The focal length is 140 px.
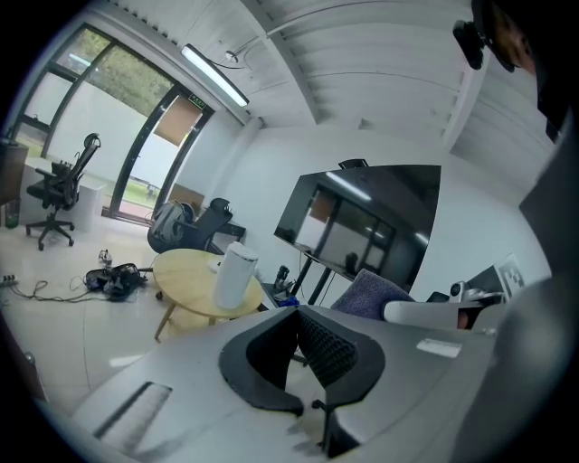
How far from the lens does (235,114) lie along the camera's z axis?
205.4cm

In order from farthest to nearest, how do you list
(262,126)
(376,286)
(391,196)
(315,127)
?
1. (262,126)
2. (315,127)
3. (391,196)
4. (376,286)

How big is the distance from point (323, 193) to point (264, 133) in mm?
2196

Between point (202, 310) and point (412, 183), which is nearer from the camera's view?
point (202, 310)

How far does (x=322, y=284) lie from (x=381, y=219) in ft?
1.930

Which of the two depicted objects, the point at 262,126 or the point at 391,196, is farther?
the point at 262,126

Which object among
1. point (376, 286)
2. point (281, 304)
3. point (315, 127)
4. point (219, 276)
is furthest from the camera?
point (315, 127)

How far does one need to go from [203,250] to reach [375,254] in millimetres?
1513

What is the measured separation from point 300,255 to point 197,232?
117.7 cm

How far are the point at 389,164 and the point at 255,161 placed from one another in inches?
78.32

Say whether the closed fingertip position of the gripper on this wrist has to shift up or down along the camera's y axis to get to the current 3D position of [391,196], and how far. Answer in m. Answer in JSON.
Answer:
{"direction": "up", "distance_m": 0.238}

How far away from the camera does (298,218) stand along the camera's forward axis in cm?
116.9

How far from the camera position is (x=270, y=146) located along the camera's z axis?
2.084 m

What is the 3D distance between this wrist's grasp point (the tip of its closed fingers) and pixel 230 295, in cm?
48.3

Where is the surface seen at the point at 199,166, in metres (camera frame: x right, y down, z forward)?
(-1.739, -1.219, 2.111)

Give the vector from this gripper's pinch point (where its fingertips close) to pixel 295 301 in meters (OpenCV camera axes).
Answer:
(0.008, 0.398, 0.717)

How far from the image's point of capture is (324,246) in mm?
864

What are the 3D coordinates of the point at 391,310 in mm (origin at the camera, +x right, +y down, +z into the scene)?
(94, 75, 103)

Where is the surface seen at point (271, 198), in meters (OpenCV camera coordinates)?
(-0.282, -0.452, 1.792)

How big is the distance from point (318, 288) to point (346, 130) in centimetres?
193.1

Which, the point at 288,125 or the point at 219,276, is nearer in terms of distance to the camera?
the point at 219,276

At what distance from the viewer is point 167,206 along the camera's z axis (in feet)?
3.205

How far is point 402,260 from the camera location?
494mm

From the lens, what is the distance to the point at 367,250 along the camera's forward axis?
2.095 feet

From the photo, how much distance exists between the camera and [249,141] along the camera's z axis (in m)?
2.349

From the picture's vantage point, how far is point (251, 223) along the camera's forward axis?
73.75 inches

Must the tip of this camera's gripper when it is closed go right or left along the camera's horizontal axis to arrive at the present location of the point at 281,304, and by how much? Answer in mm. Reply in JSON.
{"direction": "left", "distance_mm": 80}
